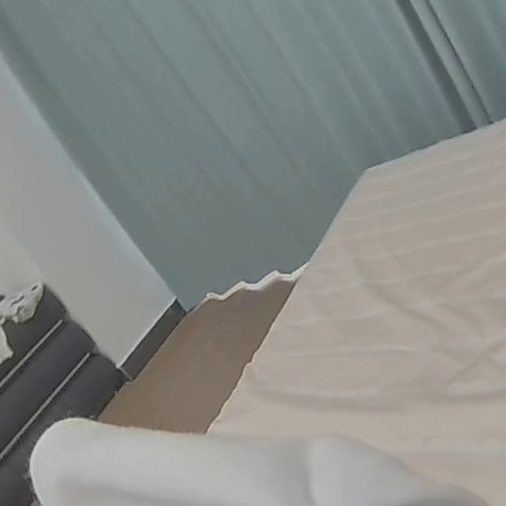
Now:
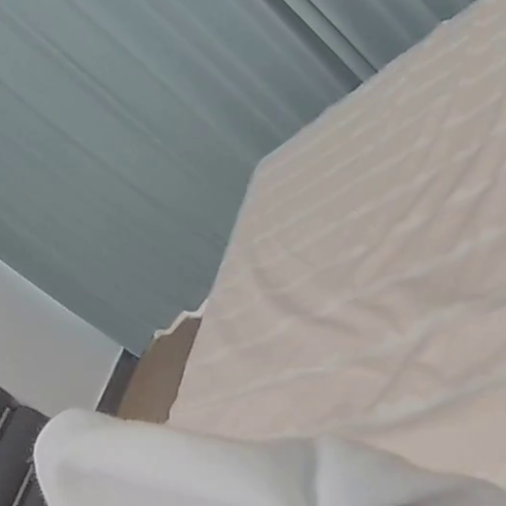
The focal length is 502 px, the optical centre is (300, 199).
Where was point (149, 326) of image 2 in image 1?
[208, 286]
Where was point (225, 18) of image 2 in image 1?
[369, 37]
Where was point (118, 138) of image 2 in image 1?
[238, 112]
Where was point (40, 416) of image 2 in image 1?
[87, 337]
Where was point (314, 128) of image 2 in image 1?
[426, 156]
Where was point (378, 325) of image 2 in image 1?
[463, 327]
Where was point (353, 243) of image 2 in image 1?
[450, 261]
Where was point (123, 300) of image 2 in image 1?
[194, 259]
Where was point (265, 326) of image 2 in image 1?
[360, 308]
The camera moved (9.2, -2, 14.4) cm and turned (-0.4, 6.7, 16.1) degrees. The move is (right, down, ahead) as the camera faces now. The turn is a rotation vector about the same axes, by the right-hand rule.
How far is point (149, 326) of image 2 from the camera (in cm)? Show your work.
Same point in image 1: (208, 286)
Lens distortion: too large to triangulate
Depth: about 203.4 cm
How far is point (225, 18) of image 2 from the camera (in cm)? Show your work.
Same point in image 1: (369, 37)
Lens distortion: too large to triangulate
Depth: about 125.6 cm
